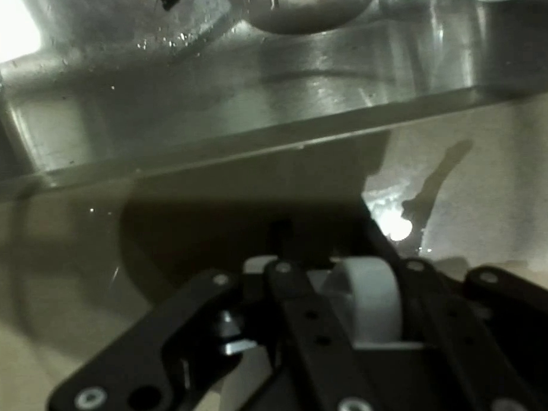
What's the z-distance of pixel (x=401, y=388) from the camera? Reply in plain English. Roughly 8.7 centimeters.
How far do you reckon pixel (x=384, y=41) is from pixel (x=401, y=388)? Reply in plain English. Just about 27.2 centimeters.
Distance of pixel (x=460, y=222) from the lens? Reply in plain English. Pixel (x=460, y=222) sits about 17.7 centimeters away.
need distance pixel (x=394, y=334) to pixel (x=470, y=158)
Reply in plain English. Estimated: 7.6 centimeters.
How far away from the viewer does pixel (x=527, y=190) sit? Reply in plain English. Roughly 17.2 centimeters from the viewpoint.
